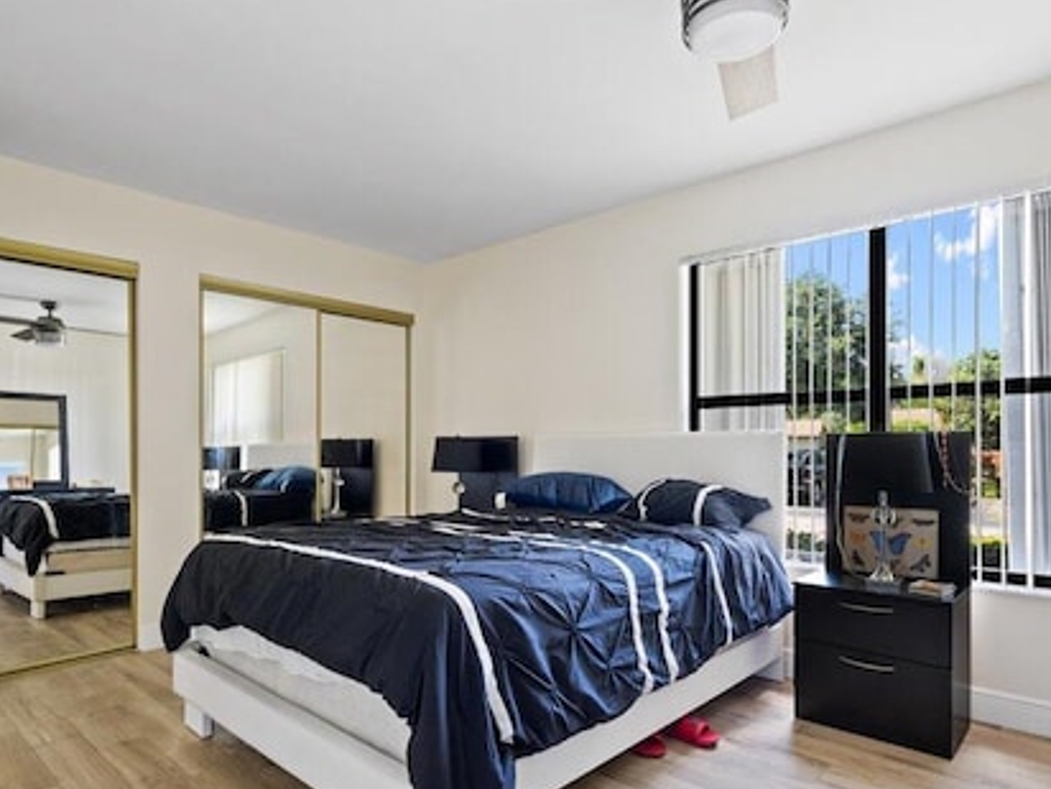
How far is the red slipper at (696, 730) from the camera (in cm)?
270.9
